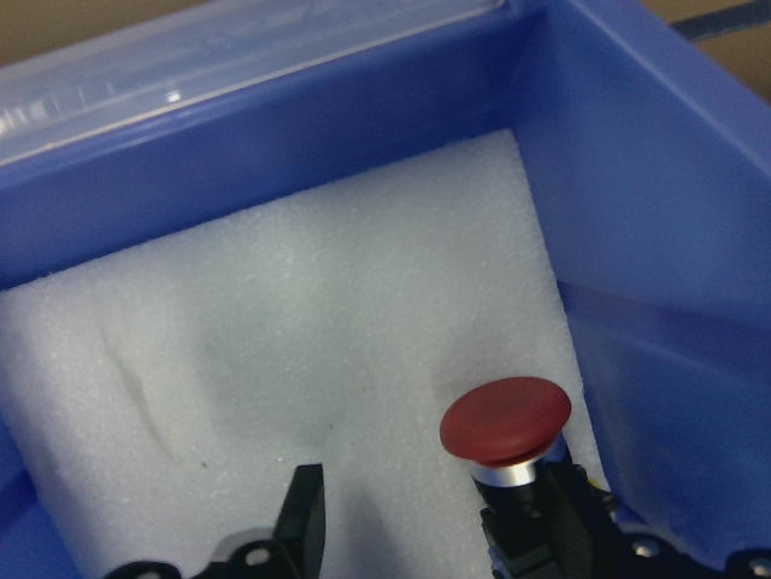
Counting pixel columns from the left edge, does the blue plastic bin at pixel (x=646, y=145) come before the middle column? no
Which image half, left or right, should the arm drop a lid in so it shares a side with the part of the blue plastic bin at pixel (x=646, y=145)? right
